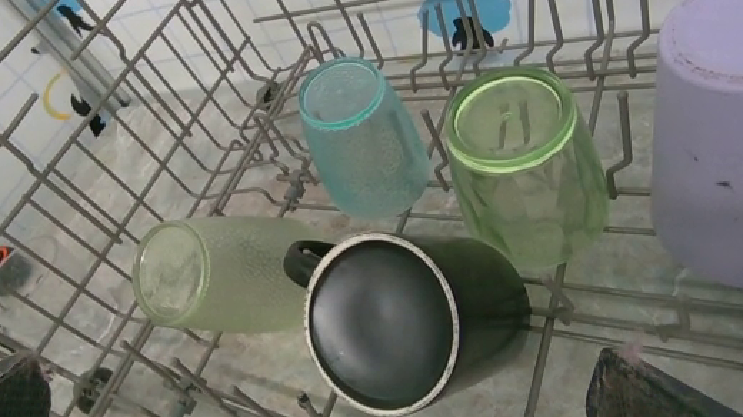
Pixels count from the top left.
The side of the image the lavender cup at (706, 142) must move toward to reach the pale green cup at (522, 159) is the left.
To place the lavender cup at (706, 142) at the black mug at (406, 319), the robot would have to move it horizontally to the left in the image.
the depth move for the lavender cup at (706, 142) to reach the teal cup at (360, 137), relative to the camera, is farther
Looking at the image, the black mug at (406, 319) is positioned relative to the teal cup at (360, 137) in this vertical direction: down.
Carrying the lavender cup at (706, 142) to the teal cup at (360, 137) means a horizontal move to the left in the frame.
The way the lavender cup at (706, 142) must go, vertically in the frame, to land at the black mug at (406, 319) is down.
